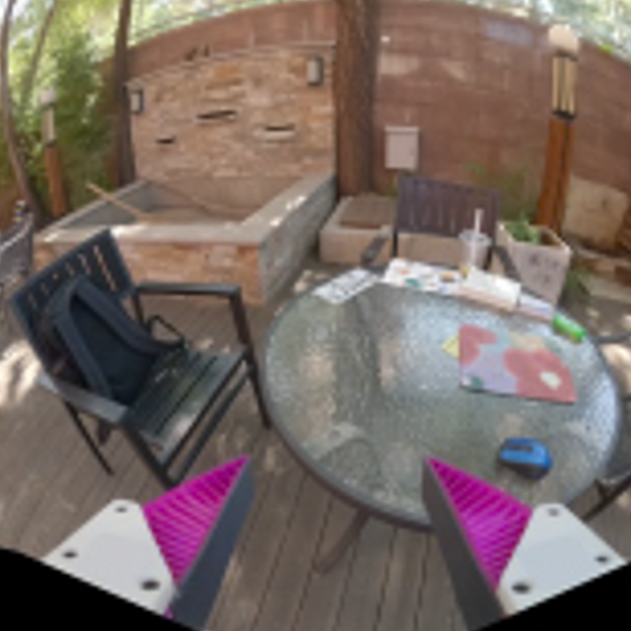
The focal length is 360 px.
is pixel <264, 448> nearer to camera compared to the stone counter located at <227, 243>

Yes

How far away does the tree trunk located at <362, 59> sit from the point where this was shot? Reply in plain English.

The tree trunk located at <362, 59> sits about 2.69 metres away.

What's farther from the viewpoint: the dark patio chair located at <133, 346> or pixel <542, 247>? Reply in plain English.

Pixel <542, 247> sits farther back.

